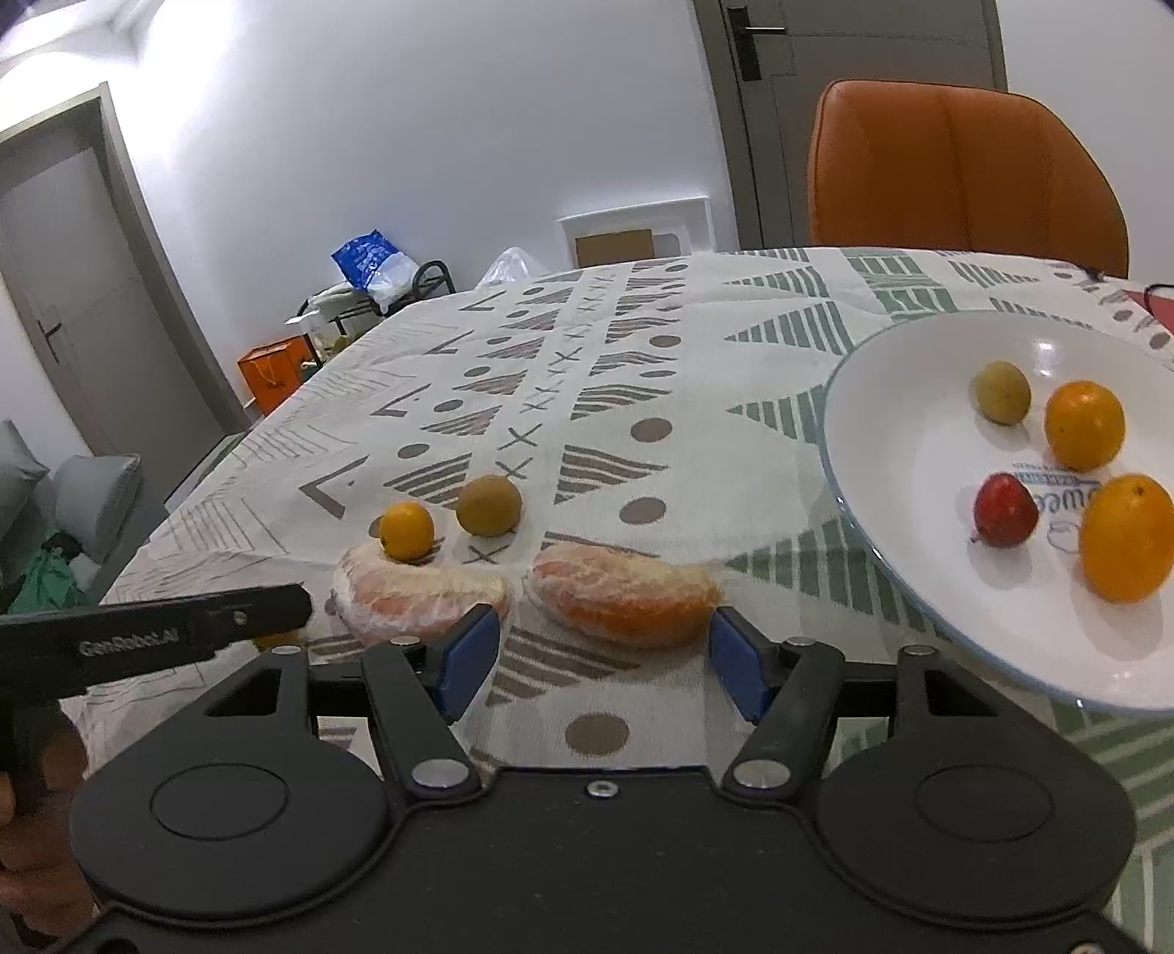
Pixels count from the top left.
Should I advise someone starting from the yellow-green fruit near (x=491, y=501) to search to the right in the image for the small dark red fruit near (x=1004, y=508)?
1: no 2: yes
2
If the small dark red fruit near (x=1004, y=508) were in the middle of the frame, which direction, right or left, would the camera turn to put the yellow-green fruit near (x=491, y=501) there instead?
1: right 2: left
2
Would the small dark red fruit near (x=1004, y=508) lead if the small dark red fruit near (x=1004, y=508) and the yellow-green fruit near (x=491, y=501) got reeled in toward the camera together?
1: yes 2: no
1
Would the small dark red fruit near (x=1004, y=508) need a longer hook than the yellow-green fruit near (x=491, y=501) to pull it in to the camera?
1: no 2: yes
1
